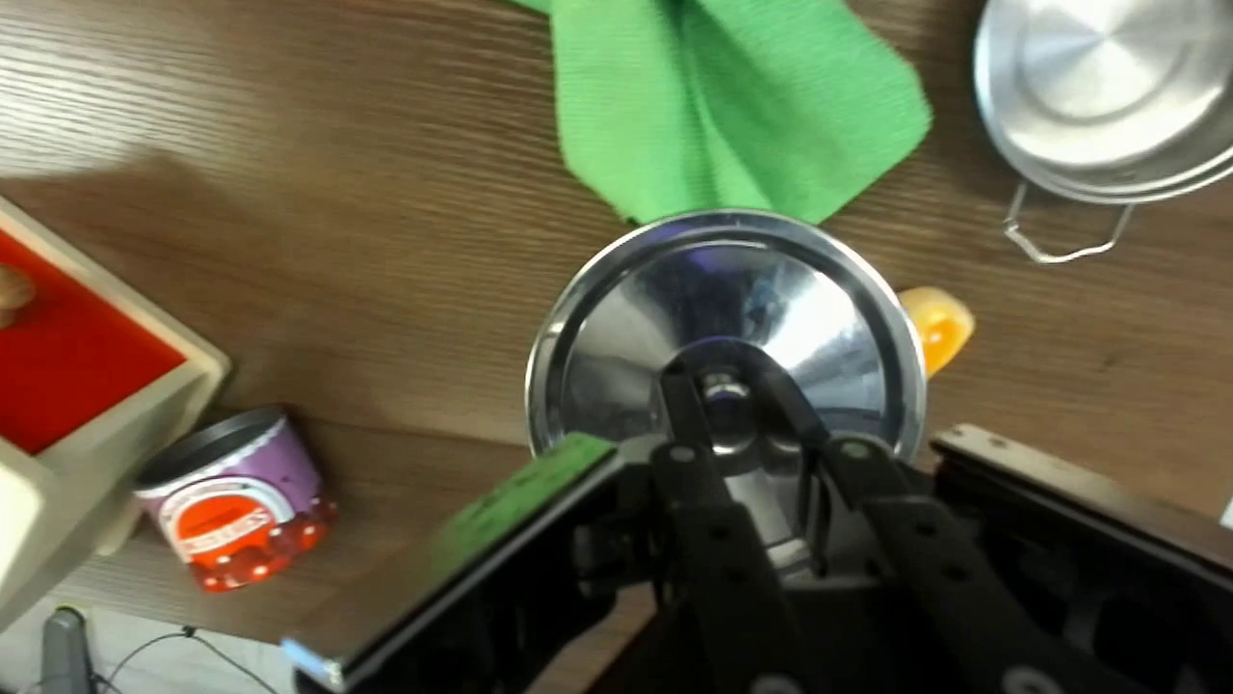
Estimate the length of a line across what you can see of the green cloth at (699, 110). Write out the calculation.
Actual span: about 12.3 cm
Endpoints: (558, 110), (929, 110)
Apparent span = 929 - 558 = 371 px
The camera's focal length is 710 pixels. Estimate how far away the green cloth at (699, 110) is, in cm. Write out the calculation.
Depth = focal length * actual span / apparent span = 710 * 12.3 / 371 = 23.5 cm
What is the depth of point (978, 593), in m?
0.082
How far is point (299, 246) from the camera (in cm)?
30.0
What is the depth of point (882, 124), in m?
0.222
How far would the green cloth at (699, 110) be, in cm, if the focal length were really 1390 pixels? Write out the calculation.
Depth = focal length * actual span / apparent span = 1390 * 12.3 / 371 = 46.1 cm
